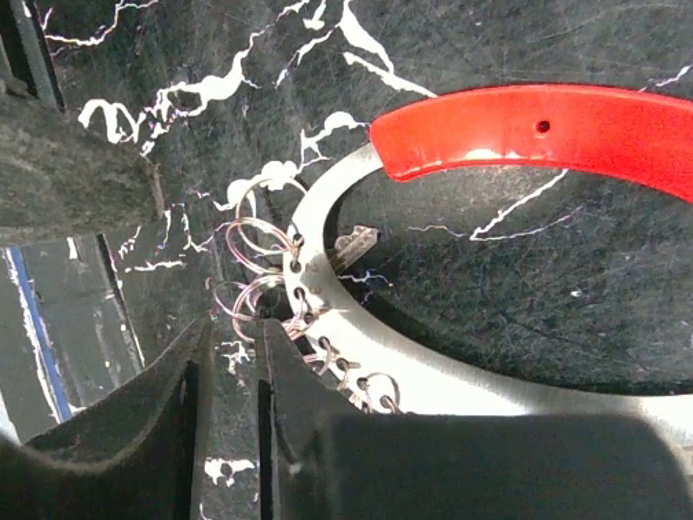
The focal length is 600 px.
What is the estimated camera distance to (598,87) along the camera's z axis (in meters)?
0.131

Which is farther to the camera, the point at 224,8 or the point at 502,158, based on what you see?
the point at 224,8

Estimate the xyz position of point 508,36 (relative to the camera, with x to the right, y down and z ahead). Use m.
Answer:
(0.035, -0.050, 0.139)

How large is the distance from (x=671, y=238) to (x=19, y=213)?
0.409 ft

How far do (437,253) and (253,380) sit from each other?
82 mm

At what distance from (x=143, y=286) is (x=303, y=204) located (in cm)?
8.4

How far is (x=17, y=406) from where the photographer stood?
0.957 feet

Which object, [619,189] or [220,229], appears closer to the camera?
[619,189]

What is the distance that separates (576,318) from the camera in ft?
0.478

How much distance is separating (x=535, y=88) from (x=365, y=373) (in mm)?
88

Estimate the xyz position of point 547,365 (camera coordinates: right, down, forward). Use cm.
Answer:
(4.8, 2.5, 15.1)

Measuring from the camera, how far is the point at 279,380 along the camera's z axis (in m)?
0.098

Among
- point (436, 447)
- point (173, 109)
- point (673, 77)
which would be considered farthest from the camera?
point (173, 109)

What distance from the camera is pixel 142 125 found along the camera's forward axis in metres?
0.202

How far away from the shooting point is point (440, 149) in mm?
145

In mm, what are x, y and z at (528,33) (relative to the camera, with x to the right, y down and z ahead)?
(39, -50, 137)

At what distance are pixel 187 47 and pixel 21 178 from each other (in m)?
0.139

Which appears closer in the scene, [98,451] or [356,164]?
[98,451]

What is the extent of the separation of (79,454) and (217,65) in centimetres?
14.3

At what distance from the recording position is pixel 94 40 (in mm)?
206

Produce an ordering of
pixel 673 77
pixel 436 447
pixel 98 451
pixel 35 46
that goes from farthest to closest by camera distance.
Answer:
pixel 35 46, pixel 673 77, pixel 98 451, pixel 436 447

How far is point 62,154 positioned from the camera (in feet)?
0.192

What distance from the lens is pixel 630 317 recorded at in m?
0.140
